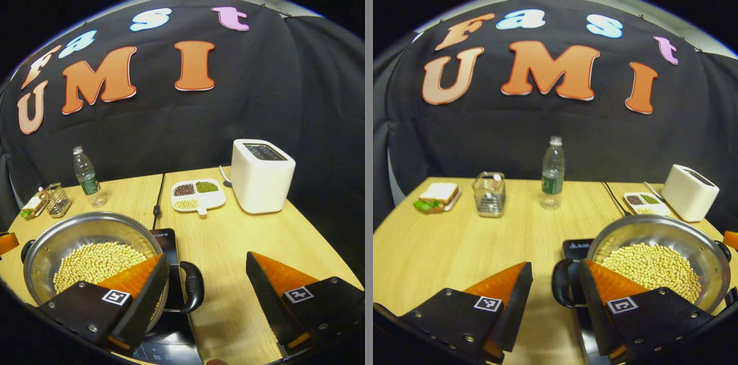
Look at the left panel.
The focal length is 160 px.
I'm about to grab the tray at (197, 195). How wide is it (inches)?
6.1
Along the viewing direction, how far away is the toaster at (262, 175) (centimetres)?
34.1
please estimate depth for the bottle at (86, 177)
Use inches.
15.8
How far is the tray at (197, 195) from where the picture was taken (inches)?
18.7
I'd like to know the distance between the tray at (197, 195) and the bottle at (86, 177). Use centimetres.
35.8
